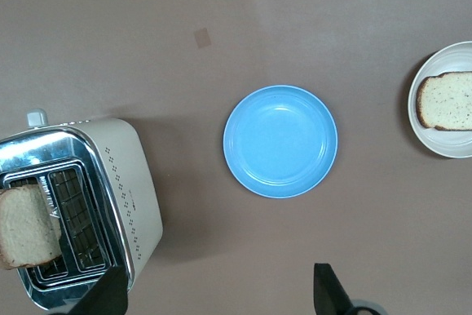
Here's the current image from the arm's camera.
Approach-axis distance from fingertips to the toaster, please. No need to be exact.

235 millimeters.

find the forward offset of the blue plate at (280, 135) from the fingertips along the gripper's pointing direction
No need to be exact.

405 millimeters.

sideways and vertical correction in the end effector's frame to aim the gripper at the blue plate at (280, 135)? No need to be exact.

Right 78 millimeters, then up 54 millimeters.

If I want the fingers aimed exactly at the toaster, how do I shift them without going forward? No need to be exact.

Left 184 millimeters, then up 21 millimeters.

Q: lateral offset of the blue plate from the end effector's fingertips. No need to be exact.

Right 78 millimeters.

